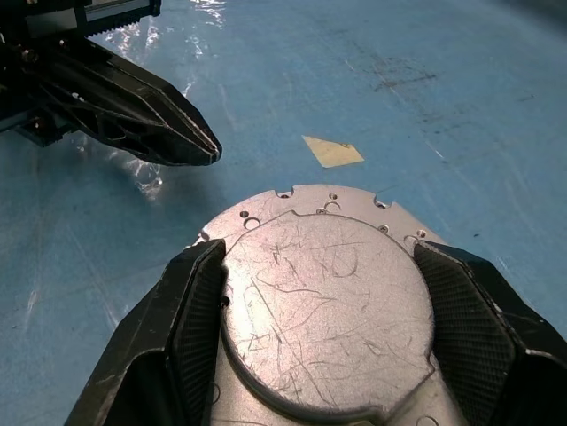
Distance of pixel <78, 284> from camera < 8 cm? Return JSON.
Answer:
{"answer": false}
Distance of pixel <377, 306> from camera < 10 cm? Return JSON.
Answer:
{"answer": true}
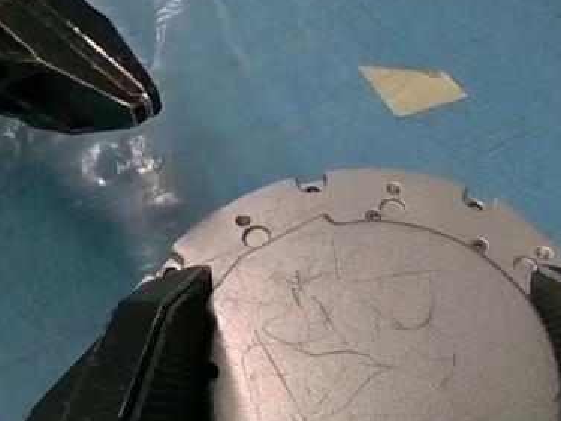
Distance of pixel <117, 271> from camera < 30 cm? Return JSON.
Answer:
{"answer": true}
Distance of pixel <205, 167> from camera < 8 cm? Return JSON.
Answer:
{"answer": false}
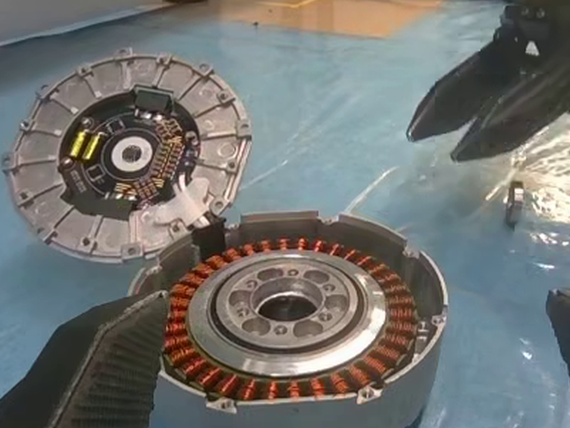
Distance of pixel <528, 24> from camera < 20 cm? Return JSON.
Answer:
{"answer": false}
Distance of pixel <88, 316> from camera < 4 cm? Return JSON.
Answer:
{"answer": false}
